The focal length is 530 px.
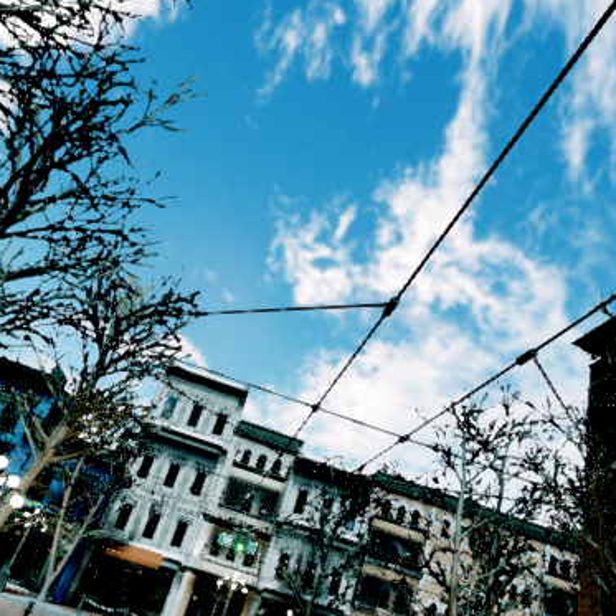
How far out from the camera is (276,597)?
90.4 ft

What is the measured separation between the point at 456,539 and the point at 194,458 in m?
19.8

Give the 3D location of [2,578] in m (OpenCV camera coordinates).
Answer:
(-13.61, 12.14, 22.37)

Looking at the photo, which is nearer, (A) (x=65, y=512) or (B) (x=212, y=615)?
(A) (x=65, y=512)

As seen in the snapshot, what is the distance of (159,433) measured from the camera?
30720 mm

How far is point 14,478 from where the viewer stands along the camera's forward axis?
1038 centimetres

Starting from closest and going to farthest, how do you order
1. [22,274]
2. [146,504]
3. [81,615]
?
[22,274]
[81,615]
[146,504]

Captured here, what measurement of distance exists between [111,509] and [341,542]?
13.2 metres

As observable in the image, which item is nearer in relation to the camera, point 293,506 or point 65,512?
point 65,512

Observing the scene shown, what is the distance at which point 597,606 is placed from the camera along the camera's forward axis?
13.7 meters

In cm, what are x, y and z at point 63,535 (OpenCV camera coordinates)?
(-1303, 1226, 2700)

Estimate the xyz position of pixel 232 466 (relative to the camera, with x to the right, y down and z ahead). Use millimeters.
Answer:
(-4604, 9722, 30948)

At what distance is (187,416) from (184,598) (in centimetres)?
1019

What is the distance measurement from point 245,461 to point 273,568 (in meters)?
6.41

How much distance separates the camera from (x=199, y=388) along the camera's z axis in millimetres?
32647

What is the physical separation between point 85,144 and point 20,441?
25.8 metres

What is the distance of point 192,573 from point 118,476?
6.81m

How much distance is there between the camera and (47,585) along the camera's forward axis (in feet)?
75.8

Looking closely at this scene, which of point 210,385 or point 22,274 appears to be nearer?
point 22,274

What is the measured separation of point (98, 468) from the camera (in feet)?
95.6

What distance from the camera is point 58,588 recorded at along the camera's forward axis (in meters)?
25.6

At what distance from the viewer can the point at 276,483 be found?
102ft

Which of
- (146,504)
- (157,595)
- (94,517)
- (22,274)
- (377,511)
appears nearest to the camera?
(22,274)
